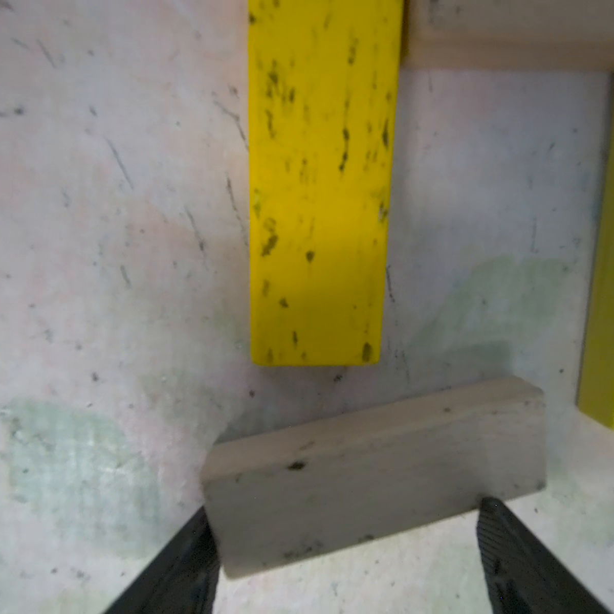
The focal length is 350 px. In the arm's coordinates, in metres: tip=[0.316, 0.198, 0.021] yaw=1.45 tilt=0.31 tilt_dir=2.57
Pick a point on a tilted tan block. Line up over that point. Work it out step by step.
Tilted tan block: at (373, 467)
Where the gripper would land: (343, 515)
Gap right in the image ≈ 0.006 m
Gap up in the image ≈ 0.018 m
Image right, in the arm's axes = (cos(yaw), sin(yaw)) = (cos(1.45), sin(1.45)) = (0.121, 0.993)
Image up, in the arm's axes = (-sin(yaw), cos(yaw)) = (-0.993, 0.121)
Move = gap right × image right + gap up × image up = 0.006 × (0.121, 0.993) + 0.018 × (-0.993, 0.121) = (-0.017, 0.008) m
Goal = tip + move = (0.316, 0.198) + (-0.017, 0.008) = (0.299, 0.206) m
Distance to move = √((-0.017)² + 0.008²) = 0.019 m
Lined up before the move (within 0.02 m)? 0.019 < 0.02, so yes
